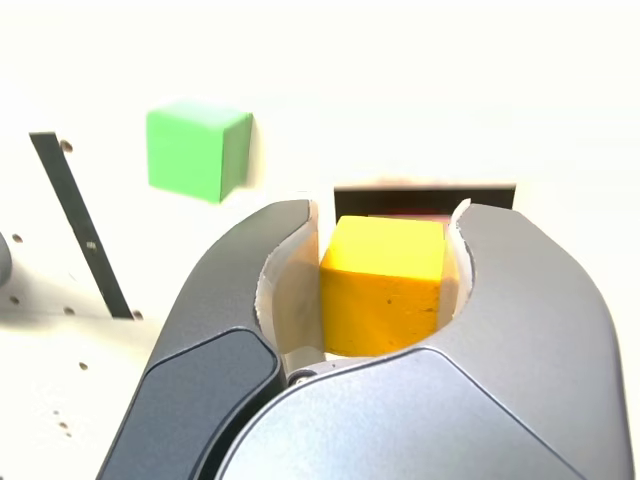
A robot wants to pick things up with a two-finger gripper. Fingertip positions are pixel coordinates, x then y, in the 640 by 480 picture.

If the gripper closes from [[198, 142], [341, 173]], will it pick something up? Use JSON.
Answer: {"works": false, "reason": "finger_hits_object"}

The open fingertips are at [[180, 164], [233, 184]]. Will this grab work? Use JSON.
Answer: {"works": false, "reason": "too_narrow"}

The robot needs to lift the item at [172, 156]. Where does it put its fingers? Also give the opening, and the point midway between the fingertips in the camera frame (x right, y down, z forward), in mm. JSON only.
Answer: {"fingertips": [[142, 131], [281, 155]], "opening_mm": 80, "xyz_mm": [-58, -53, 213]}

